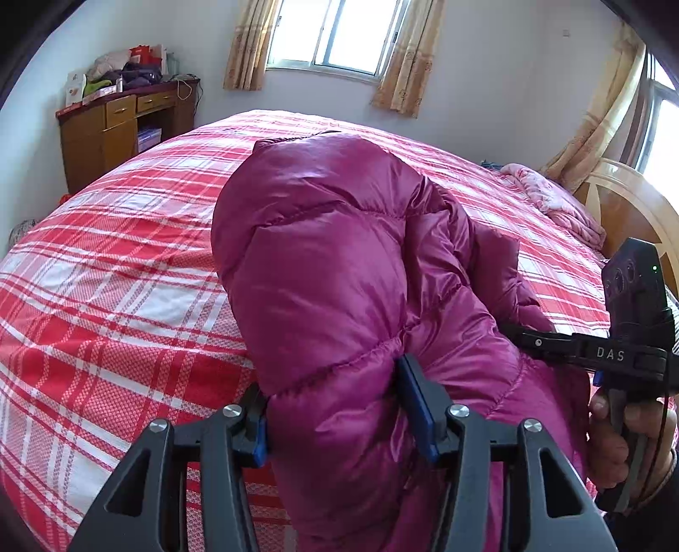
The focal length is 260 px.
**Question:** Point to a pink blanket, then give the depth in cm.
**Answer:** (559, 204), 80.2cm

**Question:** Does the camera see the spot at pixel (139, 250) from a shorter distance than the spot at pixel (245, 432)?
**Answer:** Nope

